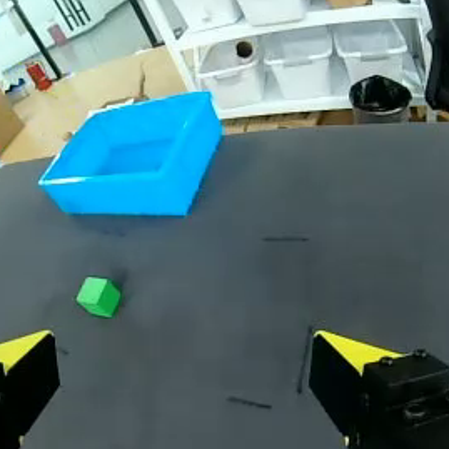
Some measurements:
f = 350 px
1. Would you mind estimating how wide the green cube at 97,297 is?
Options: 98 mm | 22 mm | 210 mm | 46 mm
46 mm
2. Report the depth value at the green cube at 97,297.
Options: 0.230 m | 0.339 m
0.339 m
